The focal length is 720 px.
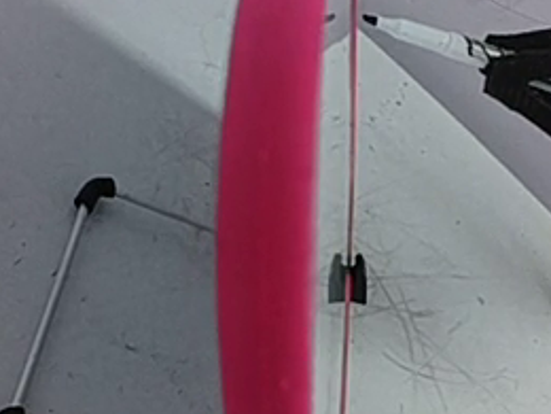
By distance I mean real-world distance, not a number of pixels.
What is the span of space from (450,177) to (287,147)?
0.58 m

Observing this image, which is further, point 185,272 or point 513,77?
point 185,272

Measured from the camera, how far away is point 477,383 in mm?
453

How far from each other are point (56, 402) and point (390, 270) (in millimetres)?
259

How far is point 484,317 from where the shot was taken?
1.656 feet

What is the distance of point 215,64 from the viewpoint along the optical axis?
52.4 cm

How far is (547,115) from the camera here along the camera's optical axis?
27.0 cm

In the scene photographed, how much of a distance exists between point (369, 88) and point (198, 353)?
36.4 centimetres

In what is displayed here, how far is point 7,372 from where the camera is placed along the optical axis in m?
0.28

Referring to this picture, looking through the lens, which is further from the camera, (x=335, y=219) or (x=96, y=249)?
(x=335, y=219)

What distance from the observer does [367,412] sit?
381 mm

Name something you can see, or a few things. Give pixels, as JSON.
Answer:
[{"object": "wire stand", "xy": [51, 306]}]

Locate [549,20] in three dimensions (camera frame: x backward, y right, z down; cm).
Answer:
(-66.3, 27.1, -18.5)

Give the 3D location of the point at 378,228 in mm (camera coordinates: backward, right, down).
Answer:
(-502, 72, 15)

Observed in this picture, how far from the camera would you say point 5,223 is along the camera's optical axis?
0.33 metres

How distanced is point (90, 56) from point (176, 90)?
0.209ft

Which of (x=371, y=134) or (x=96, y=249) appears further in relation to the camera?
(x=371, y=134)

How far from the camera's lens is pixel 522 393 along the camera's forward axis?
1.548 ft
